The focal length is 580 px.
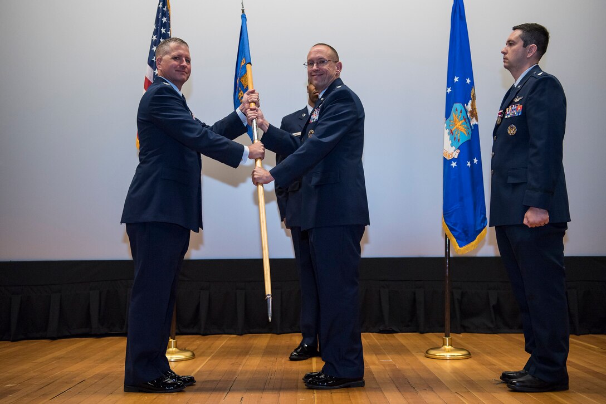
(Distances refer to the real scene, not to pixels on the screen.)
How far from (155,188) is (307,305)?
60.0 inches

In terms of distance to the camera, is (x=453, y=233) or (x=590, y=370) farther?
(x=453, y=233)

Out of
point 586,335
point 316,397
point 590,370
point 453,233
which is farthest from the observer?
point 586,335

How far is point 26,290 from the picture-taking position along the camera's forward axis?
486 cm

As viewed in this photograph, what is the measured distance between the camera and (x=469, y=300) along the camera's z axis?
4.95 metres

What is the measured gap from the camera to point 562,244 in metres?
2.96

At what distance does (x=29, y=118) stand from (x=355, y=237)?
3.51 meters

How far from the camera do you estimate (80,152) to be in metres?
5.09

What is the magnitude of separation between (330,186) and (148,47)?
2925mm

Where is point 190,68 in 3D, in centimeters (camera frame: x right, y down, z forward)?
(-63, -74, 323)

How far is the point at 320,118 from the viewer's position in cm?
310

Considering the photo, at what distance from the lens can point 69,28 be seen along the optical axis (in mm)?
5125

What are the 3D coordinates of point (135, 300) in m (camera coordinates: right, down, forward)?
(-0.84, 0.49, 2.90)

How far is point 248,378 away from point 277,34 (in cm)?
309

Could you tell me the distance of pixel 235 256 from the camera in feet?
16.6

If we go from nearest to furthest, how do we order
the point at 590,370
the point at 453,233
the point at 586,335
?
1. the point at 590,370
2. the point at 453,233
3. the point at 586,335

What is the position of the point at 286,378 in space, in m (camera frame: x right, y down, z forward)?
(-0.10, 0.99, 3.25)

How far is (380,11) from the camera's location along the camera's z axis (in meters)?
5.14

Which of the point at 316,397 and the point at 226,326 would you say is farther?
the point at 226,326

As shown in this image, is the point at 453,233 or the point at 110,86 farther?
the point at 110,86

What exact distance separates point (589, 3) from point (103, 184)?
457cm

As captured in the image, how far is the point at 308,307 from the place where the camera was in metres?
3.98

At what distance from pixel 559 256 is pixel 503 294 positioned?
6.96 feet
